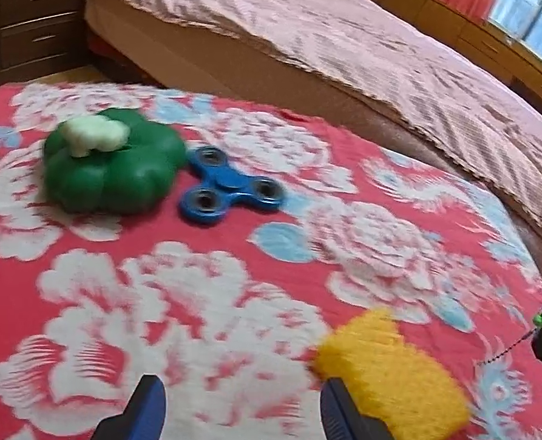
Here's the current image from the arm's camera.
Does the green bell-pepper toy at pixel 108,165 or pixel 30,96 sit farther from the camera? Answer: Between the green bell-pepper toy at pixel 108,165 and pixel 30,96, the one lying at greater depth is pixel 30,96.
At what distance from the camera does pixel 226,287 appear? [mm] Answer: Looking through the camera, pixel 226,287 is about 191 mm away.
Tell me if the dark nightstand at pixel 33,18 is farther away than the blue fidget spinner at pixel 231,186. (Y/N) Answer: Y
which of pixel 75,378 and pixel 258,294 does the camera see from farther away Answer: In terms of distance to the camera, between pixel 75,378 and pixel 258,294 the larger belongs to pixel 258,294.
